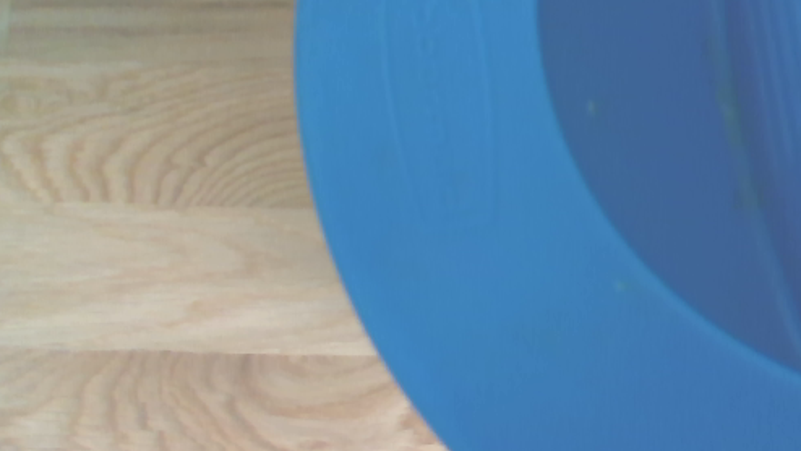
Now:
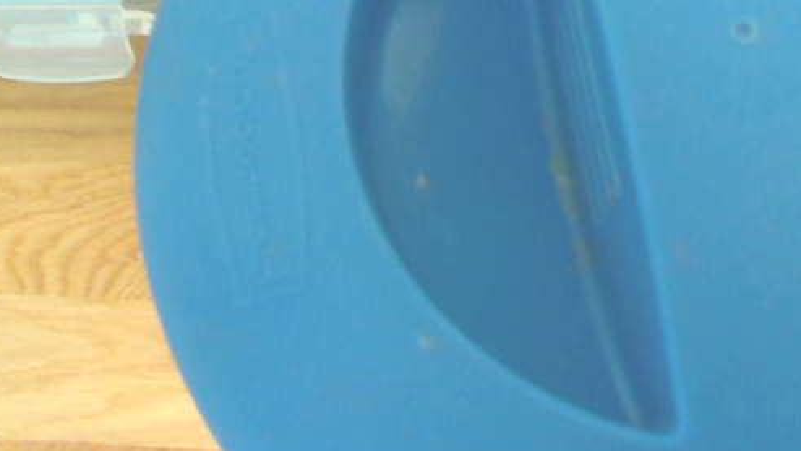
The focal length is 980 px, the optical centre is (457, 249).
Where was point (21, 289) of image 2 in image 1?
[85, 197]
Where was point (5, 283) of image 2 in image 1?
[67, 190]
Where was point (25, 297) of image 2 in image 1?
[90, 205]
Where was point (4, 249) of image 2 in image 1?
[62, 155]
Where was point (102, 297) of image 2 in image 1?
[172, 204]
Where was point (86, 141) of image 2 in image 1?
[141, 40]
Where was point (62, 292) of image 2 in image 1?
[129, 199]
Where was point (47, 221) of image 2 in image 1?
[107, 125]
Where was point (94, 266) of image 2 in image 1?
[160, 172]
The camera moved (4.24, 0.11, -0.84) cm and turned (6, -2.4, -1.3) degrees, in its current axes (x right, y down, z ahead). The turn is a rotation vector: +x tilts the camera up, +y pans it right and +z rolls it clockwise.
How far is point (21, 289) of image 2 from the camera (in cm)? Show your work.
In image 1: (85, 197)
Lens distortion: small
Without the rotation = (85, 197) rotated by (-6, 2.4, 1.3) degrees = (132, 292)
Disparity in x = 132 − 21 = 111 px
Pixels from centre = 132 − 457 = -325 px
Depth = (focal length × move right − pixels from centre × move ahead) / disparity = (980 × 4.24 − (-325) × (-0.84)) / 111 = (4155.2 − 273) / 111 = 3882.2 / 111 = 35.0 cm
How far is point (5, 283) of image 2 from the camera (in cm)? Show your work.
In image 1: (67, 190)
Lens distortion: small
Without the rotation = (67, 190) rotated by (-6, 2.4, 1.3) degrees = (115, 285)
Disparity in x = 115 − 5 = 110 px
Pixels from centre = 115 − 457 = -342 px
Depth = (focal length × move right − pixels from centre × move ahead) / disparity = (980 × 4.24 − (-342) × (-0.84)) / 110 = (4155.2 − 287.28) / 110 = 3867.92 / 110 = 35.2 cm
